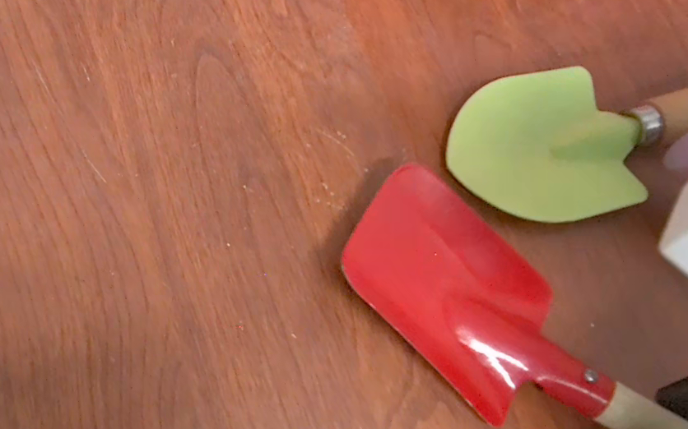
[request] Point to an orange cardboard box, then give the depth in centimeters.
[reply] I don't see the orange cardboard box anywhere in the frame.
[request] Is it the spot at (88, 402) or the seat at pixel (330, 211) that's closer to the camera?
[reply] I can't spot any seat.
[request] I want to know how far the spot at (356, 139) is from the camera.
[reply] Seen from the camera, the spot at (356, 139) lies at a depth of 25.7 cm.
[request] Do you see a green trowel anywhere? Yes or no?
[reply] Yes
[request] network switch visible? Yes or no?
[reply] No
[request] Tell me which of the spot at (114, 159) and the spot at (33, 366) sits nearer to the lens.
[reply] Between the spot at (33, 366) and the spot at (114, 159), the nearer to the camera turns out to be the spot at (33, 366).
